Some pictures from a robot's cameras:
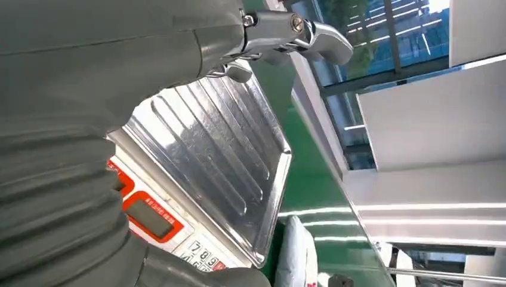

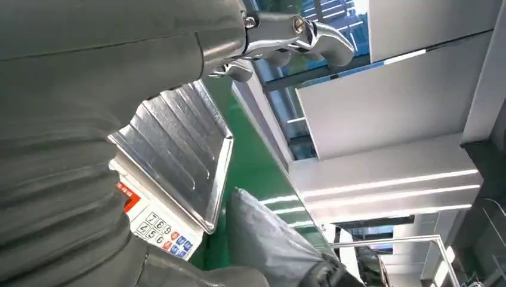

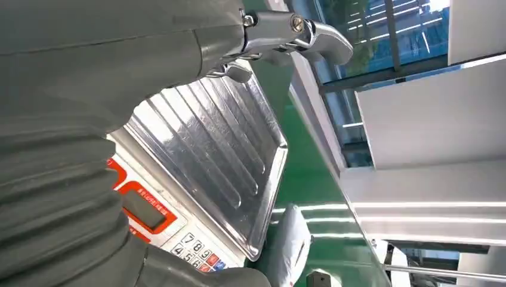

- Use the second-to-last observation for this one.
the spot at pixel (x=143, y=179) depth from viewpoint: 12 in
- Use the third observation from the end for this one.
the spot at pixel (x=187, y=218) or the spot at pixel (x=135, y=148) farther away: the spot at pixel (x=187, y=218)
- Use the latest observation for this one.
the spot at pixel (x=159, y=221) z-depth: 9 in
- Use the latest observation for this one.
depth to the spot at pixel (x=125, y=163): 8 in
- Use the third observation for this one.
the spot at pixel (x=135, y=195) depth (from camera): 9 in
